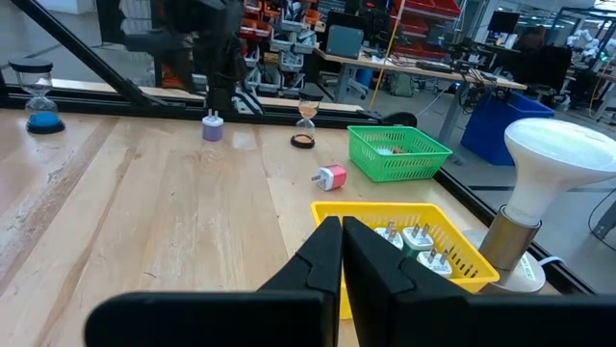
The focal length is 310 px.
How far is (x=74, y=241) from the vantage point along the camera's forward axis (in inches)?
11.76

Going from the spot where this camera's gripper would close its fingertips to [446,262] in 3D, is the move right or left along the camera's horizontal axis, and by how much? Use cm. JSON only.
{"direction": "right", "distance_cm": 12.2}

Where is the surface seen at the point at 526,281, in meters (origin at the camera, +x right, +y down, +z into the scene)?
(0.231, 0.114, 0.329)

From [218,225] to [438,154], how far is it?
36.8 centimetres

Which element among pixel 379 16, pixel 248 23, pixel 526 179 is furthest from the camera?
pixel 379 16

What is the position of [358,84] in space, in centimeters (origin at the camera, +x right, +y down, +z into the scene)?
(55.6, -103.7, 359.2)

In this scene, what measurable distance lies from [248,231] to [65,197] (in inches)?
8.31

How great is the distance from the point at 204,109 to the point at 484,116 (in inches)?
116.77

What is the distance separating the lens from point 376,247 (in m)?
0.079

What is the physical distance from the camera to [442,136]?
3.001 metres

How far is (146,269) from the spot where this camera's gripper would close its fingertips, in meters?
0.249

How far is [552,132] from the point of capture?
0.918 ft

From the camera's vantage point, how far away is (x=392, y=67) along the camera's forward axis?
6.855 feet

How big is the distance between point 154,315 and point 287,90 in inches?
86.78

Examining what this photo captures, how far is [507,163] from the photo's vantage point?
289.0 centimetres

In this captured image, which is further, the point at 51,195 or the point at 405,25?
the point at 405,25

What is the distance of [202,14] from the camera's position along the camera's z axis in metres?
0.424

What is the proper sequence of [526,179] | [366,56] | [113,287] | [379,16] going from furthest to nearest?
[379,16], [366,56], [526,179], [113,287]

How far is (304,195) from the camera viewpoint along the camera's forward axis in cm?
43.8

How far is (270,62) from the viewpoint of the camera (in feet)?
7.092

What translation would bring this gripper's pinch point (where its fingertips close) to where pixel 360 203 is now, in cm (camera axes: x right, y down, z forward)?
(4.3, 1.3, 22.7)

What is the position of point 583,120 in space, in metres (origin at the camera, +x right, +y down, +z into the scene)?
(3.359, -0.668, 3.795)

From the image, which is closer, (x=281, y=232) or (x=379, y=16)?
(x=281, y=232)

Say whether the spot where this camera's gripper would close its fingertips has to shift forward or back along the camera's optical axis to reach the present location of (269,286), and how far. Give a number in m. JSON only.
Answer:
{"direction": "back", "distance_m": 0.050}

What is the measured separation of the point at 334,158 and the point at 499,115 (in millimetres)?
2778

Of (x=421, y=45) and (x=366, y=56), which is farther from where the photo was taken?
(x=421, y=45)

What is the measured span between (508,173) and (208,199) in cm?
310.4
